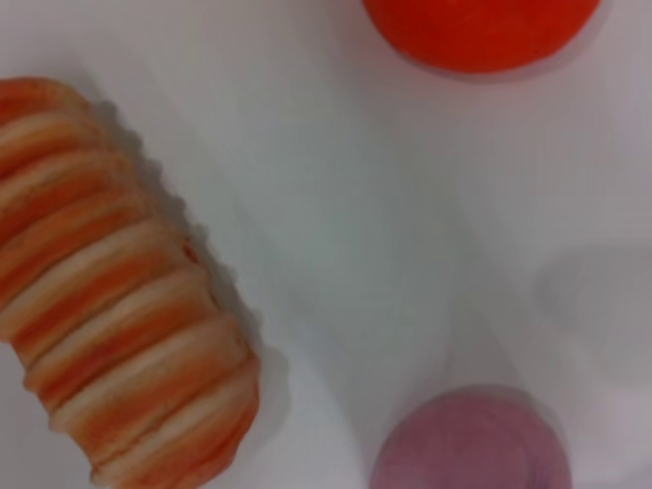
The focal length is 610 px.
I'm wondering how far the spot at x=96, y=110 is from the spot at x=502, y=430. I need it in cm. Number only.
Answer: 17.9
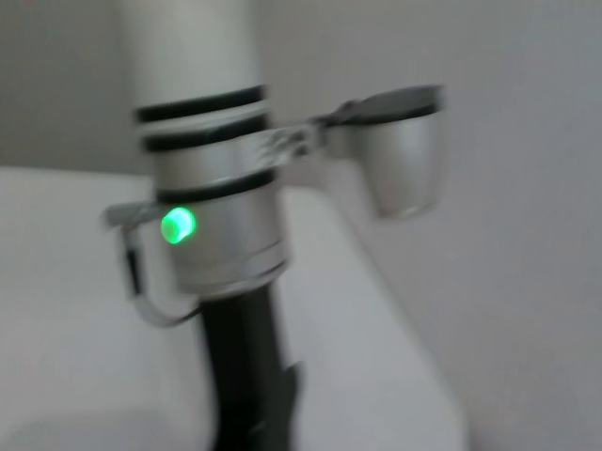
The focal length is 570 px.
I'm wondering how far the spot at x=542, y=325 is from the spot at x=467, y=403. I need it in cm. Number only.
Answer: 12.4
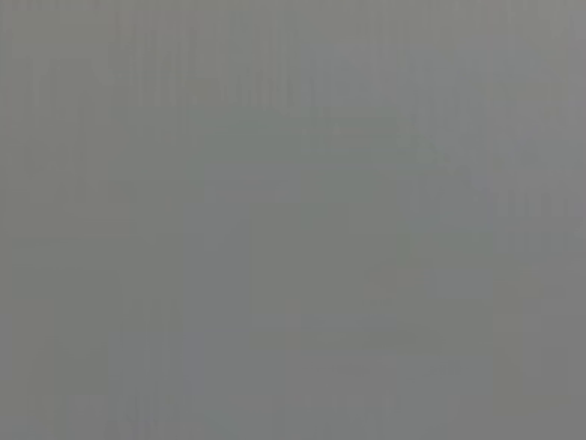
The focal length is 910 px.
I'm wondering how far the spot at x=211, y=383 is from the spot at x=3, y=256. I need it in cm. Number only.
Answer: 8.1
